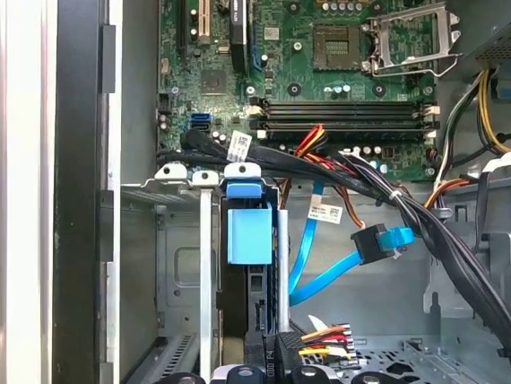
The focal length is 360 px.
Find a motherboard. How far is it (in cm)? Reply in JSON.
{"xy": [322, 47], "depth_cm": 31.3}
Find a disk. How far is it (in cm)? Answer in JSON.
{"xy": [248, 238], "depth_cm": 16.9}
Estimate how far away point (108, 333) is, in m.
0.157
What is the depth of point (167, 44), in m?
0.314
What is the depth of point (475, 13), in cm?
26.8
